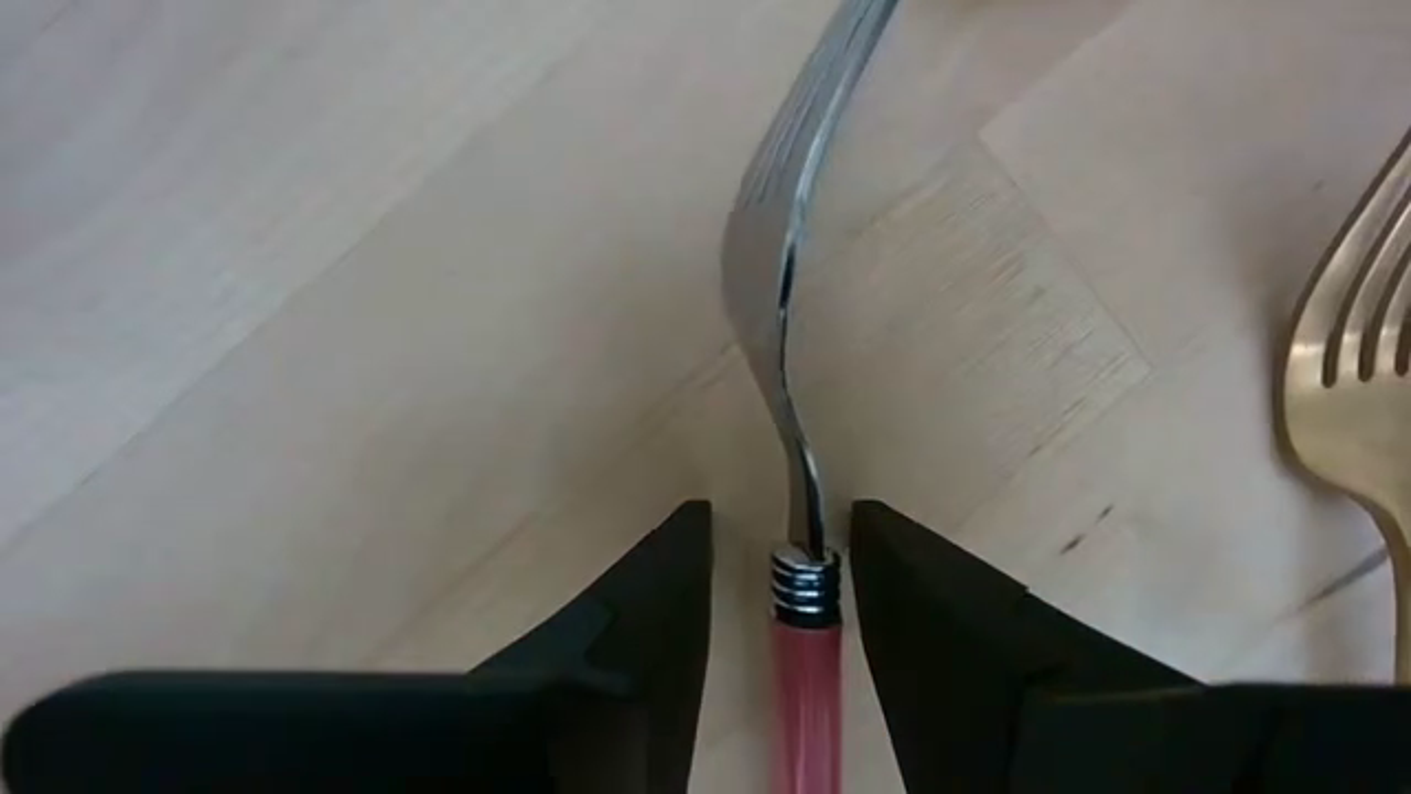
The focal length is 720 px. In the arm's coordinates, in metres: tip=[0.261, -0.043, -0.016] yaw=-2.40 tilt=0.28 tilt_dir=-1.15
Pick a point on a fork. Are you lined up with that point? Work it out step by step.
Fork: at (1350, 349)
Spot straight below the gripper: (778, 528)
Offset right in the picture ≈ 0.086 m
Offset up in the picture ≈ 0.027 m
Picture right, in the arm's axes = (cos(yaw), sin(yaw)) = (cos(-2.40), sin(-2.40)) = (-0.737, -0.675)
Picture up, in the arm's axes = (-sin(yaw), cos(yaw)) = (0.675, -0.737)
Move = offset right × picture right + offset up × picture up = 0.086 × (-0.737, -0.675) + 0.027 × (0.675, -0.737) = (-0.045, -0.078) m
Target = tip + move = (0.261, -0.043) + (-0.045, -0.078) = (0.216, -0.121) m
Length of the move = √((-0.045)² + (-0.078)²) = 0.090 m
Lined up (within 0.02 m)? 0.090 ≥ 0.02, so no
